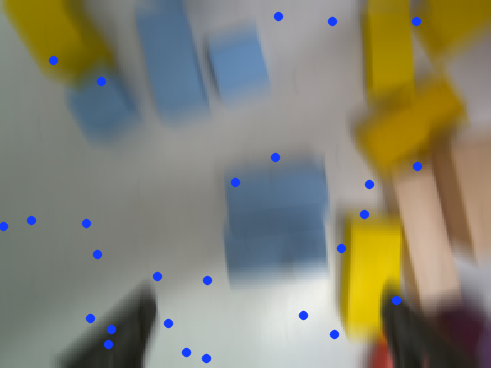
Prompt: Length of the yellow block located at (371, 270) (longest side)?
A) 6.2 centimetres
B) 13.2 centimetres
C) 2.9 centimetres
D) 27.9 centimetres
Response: A

